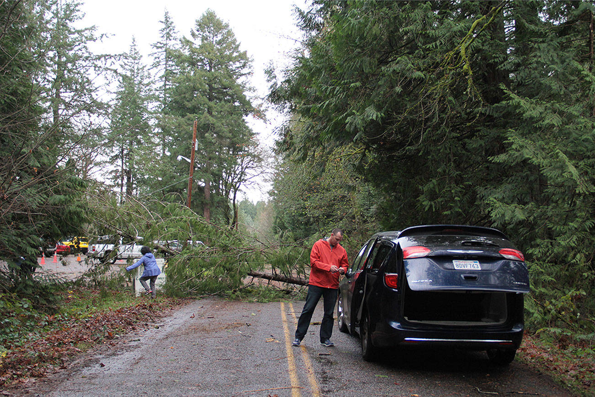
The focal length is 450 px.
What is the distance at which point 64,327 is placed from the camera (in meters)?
9.03

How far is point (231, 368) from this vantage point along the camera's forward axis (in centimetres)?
598

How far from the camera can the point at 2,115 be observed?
807cm

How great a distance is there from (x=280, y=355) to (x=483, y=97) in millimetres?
8308

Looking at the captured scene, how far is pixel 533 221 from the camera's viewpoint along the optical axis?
356 inches

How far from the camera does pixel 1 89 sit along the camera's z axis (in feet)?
29.6

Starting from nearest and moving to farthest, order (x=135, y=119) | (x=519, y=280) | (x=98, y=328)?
(x=519, y=280) → (x=98, y=328) → (x=135, y=119)

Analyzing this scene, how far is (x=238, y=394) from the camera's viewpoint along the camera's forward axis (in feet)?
15.9

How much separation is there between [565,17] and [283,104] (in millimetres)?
8454

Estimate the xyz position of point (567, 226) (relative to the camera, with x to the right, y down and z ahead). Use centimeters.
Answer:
(490, 50, 818)

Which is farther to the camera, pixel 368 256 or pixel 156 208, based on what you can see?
pixel 156 208

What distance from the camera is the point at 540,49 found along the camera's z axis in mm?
9359

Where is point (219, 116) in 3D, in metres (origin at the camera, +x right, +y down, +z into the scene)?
(-7.50, -7.85, 43.12)

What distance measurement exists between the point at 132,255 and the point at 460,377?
14127 mm

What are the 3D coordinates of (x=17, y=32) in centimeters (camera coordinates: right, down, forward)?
(-605, -358, 973)

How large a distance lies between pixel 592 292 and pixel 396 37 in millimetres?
6576

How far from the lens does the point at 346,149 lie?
43.2 feet

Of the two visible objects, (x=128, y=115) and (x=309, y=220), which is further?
(x=128, y=115)

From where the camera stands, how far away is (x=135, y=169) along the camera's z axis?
43.9m

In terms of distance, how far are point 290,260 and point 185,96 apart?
3330 cm

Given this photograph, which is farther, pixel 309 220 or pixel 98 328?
pixel 309 220

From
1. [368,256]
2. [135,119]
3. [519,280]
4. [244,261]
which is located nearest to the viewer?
[519,280]

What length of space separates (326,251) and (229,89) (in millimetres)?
40256
